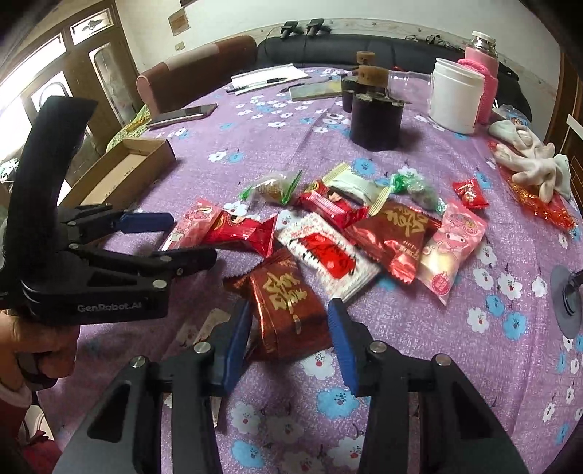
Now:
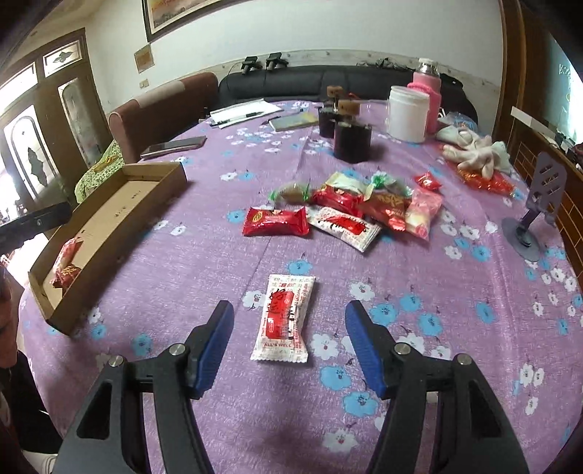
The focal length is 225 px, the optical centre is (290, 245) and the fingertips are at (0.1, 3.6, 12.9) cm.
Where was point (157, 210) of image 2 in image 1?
[139, 194]
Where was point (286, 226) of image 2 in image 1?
[247, 243]
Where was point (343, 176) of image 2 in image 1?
[349, 171]
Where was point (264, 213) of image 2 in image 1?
[226, 218]
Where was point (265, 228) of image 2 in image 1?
[221, 240]
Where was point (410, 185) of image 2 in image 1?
[445, 196]
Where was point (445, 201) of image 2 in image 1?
[489, 229]
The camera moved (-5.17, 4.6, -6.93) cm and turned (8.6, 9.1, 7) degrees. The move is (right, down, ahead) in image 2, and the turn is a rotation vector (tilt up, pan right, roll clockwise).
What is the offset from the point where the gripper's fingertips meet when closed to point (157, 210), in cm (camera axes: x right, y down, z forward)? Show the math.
In image 1: (139, 194)
Lens distortion: too large to triangulate
Depth ≈ 28.3 cm
Right of the camera ≈ -19.4 cm
Down from the camera ≈ -5.1 cm
From the fingertips = (right, down, depth) − fingertips = (-19.4, -5.1, 28.3) − (0.1, 3.6, 12.9) = (-19.5, -8.7, 15.4) cm
Between the fingers? no
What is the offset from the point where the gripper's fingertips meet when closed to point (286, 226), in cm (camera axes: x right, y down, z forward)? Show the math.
In image 1: (247, 243)
Lens distortion: small
Without the rotation = (247, 243) rotated by (-8.6, -9.1, -7) degrees = (210, 286)
Disparity in x = 210 − 286 = -76 px
Pixels from centre = 210 − 290 = -80 px
Depth = (focal length × move right − pixels from centre × move ahead) ÷ disparity = (225 × (-5.17) − (-80) × (-6.93)) ÷ (-76) = (-1163.25 − 554.4) ÷ (-76) = -1717.65 ÷ (-76) = 22.6 cm
Right of the camera = (x − centre x) × depth ÷ focal length = (286 − 290) × 22.6 ÷ 225 = -0.4 cm
Down from the camera = (y − centre y) × depth ÷ focal length = (226 − 245) × 22.6 ÷ 225 = -1.9 cm
From the fingertips = (right, down, depth) − fingertips = (-0.4, -1.9, 22.6) − (0.1, 3.6, 12.9) = (-0.5, -5.5, 9.7) cm
Between the fingers? no
